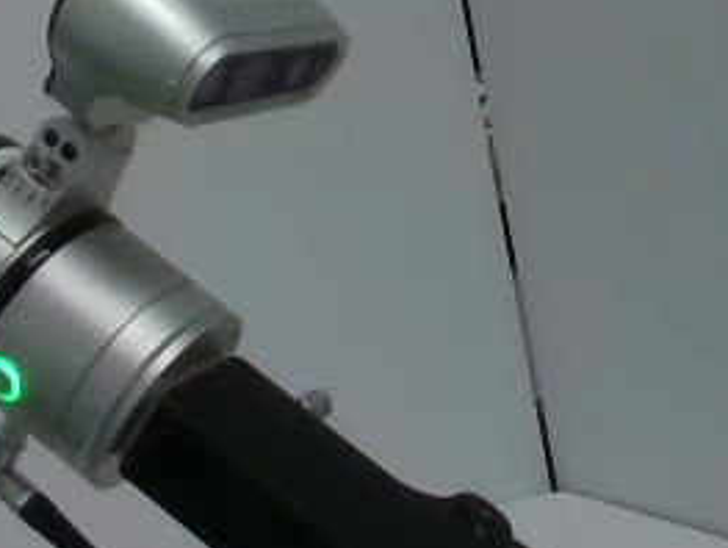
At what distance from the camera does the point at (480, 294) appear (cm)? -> approx. 104.7 cm
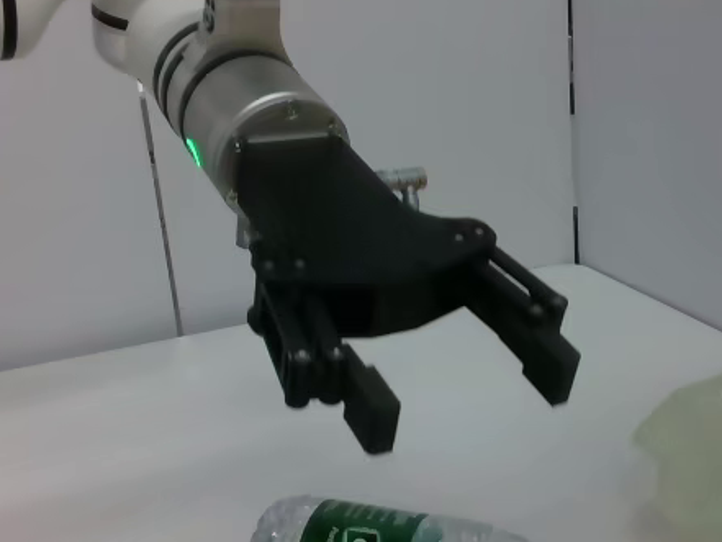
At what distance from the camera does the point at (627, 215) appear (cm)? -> approx. 91.4 cm
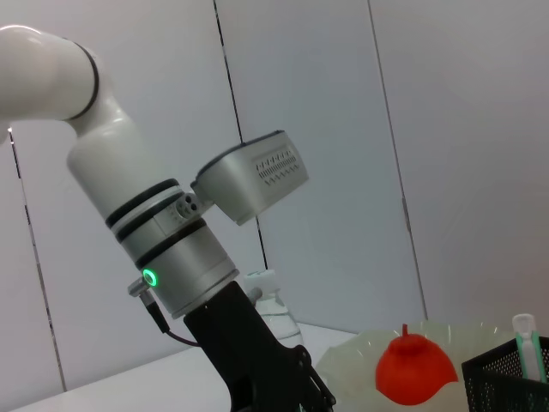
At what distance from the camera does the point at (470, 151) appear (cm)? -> approx. 61.0 cm
